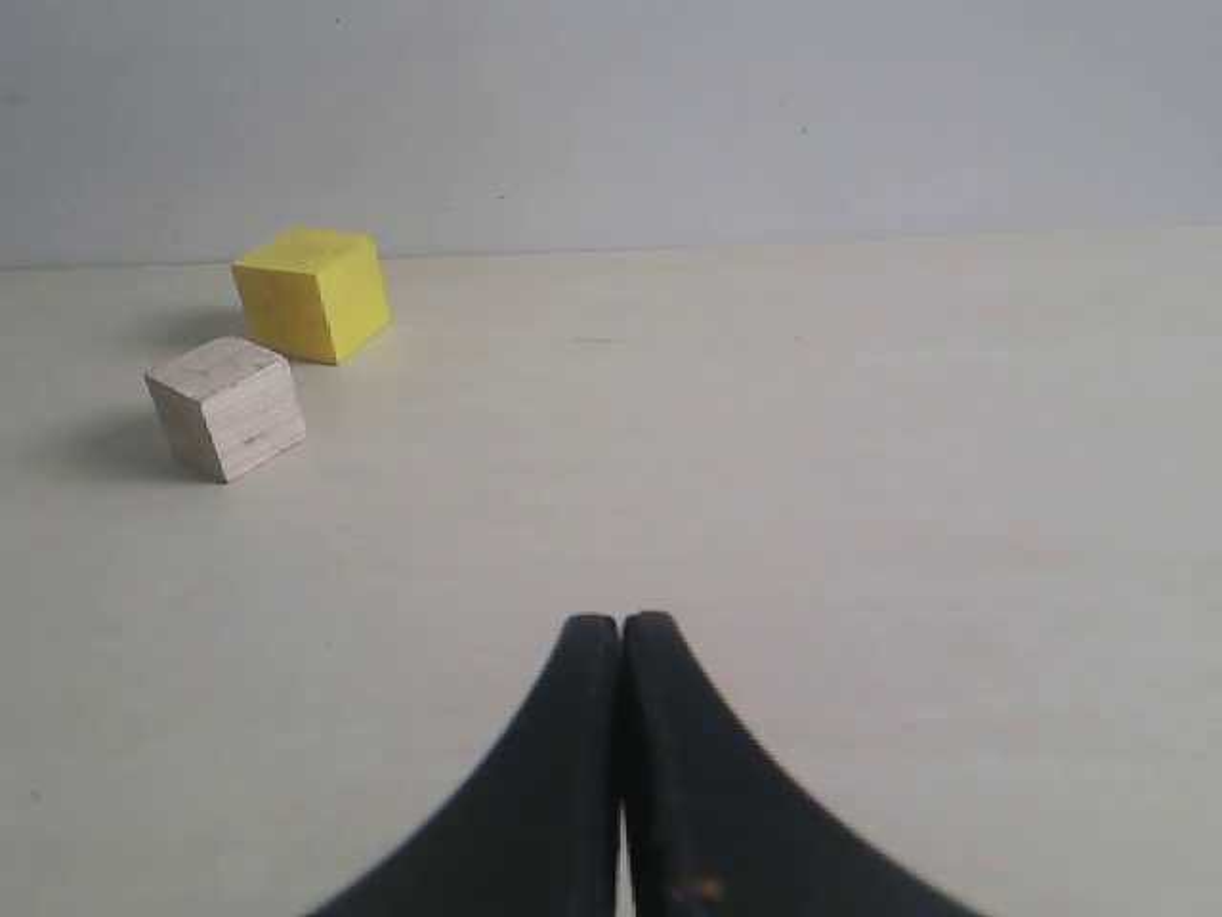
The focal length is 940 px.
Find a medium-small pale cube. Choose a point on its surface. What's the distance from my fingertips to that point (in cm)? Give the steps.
Where the fingertips would meet: at (619, 685), depth ≈ 12.0 cm
Medium-small pale cube: at (226, 405), depth ≈ 45.8 cm
Ahead = object depth - fingertip depth = 45.8 - 12.0 = 33.8 cm
Right of the fingertips ≈ -18.6 cm
Down from the fingertips ≈ -4.1 cm
Distance = √(ahead² + right² + down²) = √(33.8² + (-18.6)² + (-4.1)²) = 38.8 cm
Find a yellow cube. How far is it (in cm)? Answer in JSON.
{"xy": [310, 291], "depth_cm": 54.5}
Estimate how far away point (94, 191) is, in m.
0.69
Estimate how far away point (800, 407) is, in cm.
50.0
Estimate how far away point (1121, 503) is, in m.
0.42
